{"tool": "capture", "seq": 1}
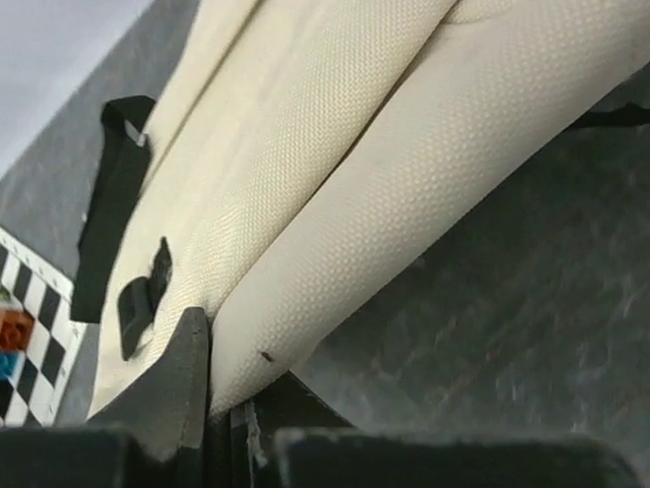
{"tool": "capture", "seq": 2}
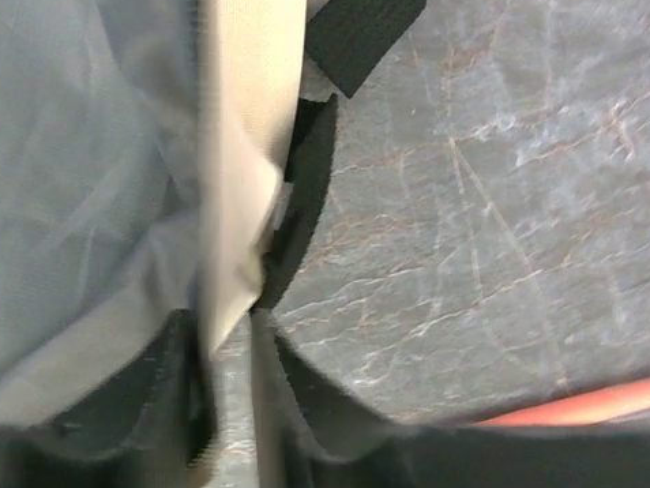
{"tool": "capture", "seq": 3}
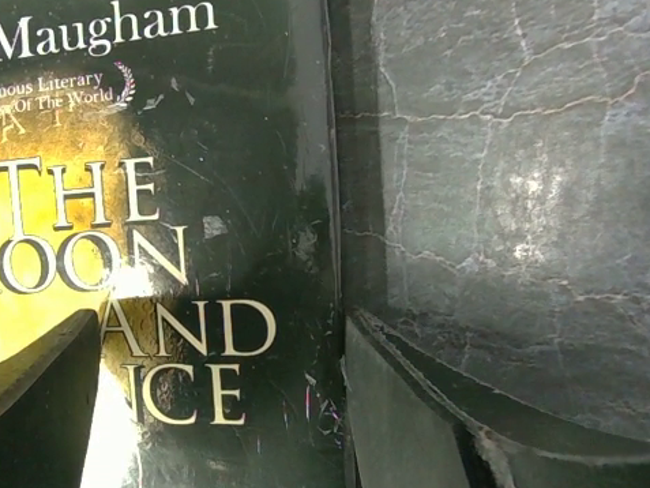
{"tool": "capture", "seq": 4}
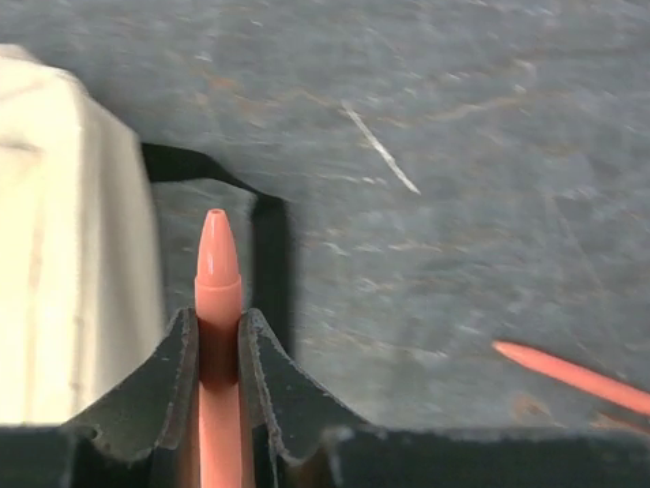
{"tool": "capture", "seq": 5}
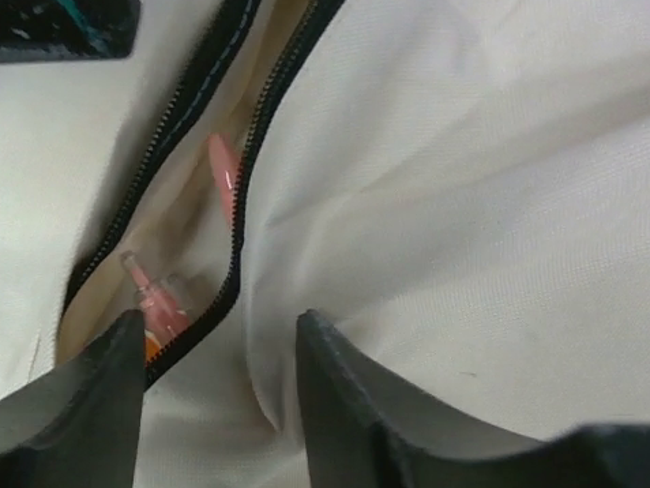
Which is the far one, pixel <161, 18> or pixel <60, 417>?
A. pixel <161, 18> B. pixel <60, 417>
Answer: A
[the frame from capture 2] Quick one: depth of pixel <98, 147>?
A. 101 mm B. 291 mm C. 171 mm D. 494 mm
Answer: C
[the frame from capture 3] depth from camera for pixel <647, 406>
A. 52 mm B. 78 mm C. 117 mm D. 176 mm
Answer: C
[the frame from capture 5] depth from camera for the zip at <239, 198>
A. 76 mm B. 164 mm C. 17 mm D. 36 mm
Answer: B
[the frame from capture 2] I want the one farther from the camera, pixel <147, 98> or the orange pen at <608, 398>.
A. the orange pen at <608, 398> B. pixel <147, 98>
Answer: A
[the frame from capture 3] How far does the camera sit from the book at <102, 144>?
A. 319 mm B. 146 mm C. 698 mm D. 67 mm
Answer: B
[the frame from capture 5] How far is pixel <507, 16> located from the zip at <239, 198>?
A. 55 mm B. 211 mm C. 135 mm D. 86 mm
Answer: D
